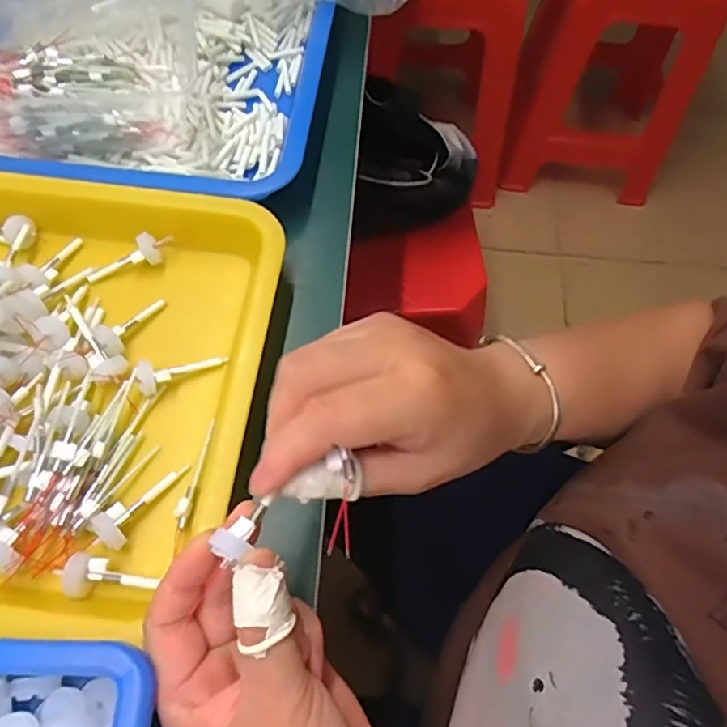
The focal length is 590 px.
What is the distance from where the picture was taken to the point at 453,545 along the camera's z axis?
607 mm

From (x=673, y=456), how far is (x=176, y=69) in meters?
0.432

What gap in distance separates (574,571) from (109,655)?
210mm

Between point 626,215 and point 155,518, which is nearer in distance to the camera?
point 155,518

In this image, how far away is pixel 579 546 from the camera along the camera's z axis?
291 mm

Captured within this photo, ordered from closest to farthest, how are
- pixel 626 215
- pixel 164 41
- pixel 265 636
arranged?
pixel 265 636
pixel 164 41
pixel 626 215

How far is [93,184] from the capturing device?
0.382 metres

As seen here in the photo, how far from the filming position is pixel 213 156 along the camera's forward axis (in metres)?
0.416

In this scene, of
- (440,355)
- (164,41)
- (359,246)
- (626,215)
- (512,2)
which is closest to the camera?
(440,355)

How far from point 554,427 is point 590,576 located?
2.85 inches

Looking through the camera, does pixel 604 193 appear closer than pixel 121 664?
No

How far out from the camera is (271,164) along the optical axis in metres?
0.423

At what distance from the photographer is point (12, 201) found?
385 millimetres

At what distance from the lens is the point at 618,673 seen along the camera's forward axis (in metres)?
0.243

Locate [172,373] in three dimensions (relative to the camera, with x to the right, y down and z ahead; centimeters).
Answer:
(-11.1, 0.6, 34.1)

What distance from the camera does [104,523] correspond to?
295mm

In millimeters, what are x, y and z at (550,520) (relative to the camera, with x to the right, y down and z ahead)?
(102, 86, 321)

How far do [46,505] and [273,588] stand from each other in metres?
0.146

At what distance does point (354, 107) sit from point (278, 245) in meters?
0.167

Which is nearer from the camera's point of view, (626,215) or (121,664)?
(121,664)

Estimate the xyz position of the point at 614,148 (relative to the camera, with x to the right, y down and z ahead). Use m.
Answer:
(0.536, -0.458, 1.254)

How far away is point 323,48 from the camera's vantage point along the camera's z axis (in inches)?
18.02

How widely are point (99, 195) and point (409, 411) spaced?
27.6cm
